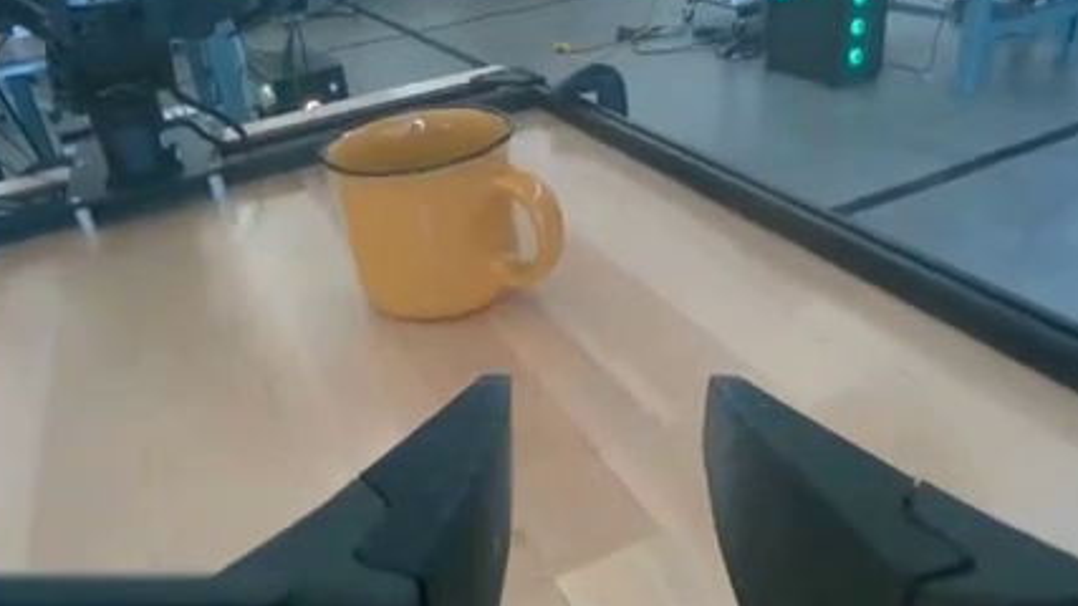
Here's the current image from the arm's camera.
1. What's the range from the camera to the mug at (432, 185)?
42.4 centimeters.
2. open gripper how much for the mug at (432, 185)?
10.9 centimeters.
